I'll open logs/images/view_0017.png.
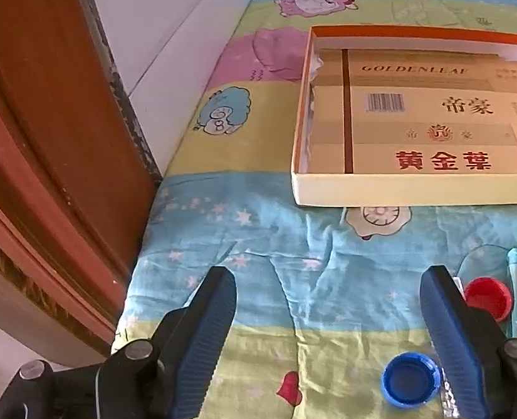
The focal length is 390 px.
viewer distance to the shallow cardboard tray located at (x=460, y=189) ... 0.229 m.
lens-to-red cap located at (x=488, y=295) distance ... 0.195 m.
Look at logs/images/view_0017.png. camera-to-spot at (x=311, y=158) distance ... 0.296 m.
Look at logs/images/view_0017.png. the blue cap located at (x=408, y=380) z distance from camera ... 0.178 m.
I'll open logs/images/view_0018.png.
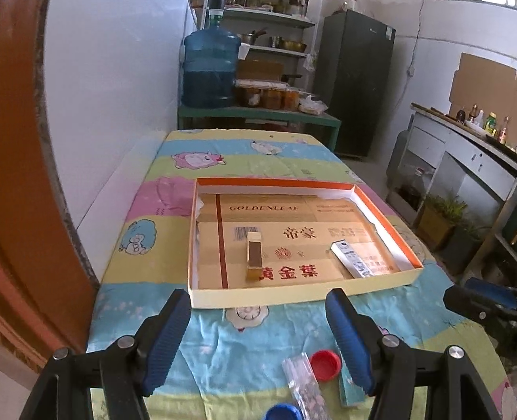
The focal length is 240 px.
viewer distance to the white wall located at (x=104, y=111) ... 0.243 m.
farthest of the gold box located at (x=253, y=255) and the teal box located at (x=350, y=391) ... The gold box.
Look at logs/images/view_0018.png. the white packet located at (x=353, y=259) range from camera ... 0.298 m.
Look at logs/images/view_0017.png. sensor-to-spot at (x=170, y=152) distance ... 0.327 m.
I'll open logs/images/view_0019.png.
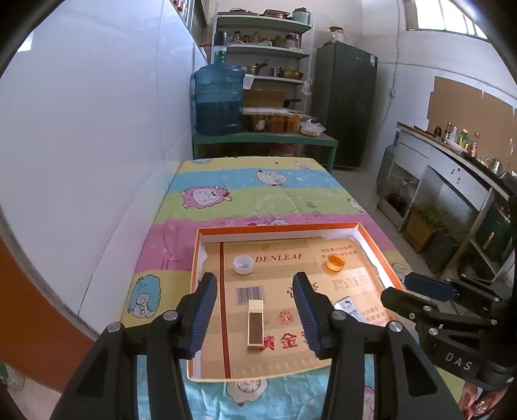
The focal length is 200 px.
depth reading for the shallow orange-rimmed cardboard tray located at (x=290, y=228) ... 0.339 m.
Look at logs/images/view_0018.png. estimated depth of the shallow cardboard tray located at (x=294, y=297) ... 0.240 m.
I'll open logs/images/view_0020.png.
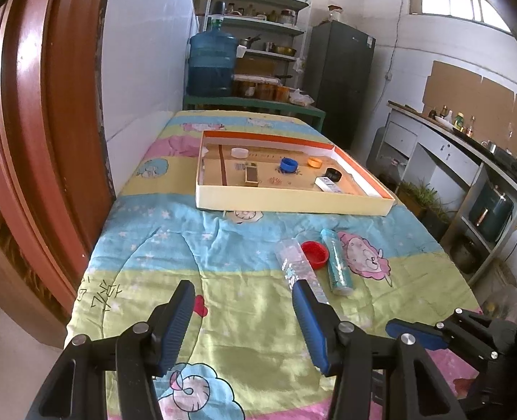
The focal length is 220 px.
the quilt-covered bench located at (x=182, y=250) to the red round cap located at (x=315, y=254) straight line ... 0.135 m.
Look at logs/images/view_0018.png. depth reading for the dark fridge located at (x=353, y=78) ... 1.862 m.
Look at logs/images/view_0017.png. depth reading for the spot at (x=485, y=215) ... 0.233 m.
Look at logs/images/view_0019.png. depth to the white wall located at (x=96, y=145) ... 0.173 m.
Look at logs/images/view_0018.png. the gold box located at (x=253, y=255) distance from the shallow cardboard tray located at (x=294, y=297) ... 0.068 m.
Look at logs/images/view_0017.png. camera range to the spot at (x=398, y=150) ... 0.285 m.
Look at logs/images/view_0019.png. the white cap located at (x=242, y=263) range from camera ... 0.286 m.
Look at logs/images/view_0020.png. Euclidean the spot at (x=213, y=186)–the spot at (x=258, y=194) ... 0.053 m.
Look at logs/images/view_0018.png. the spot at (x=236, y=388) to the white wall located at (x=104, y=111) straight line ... 0.338 m.
